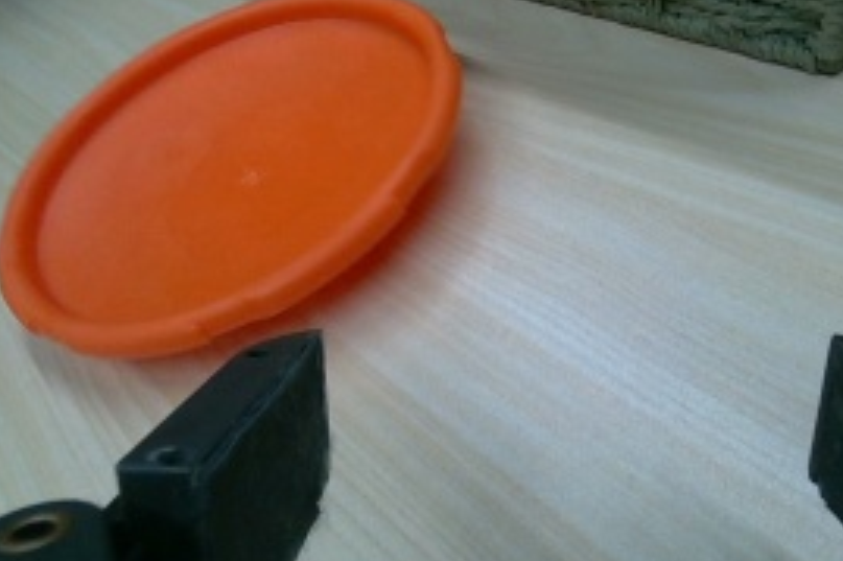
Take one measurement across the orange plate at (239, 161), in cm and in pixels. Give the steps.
Actual span ≈ 14.6 cm
Opposite edges: (15, 314), (440, 31)
Span in the image = √((440 − 15)² + (314 − 31)²) = 511 px
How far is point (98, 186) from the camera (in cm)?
22.4
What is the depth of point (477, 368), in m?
0.161
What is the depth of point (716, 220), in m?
0.170
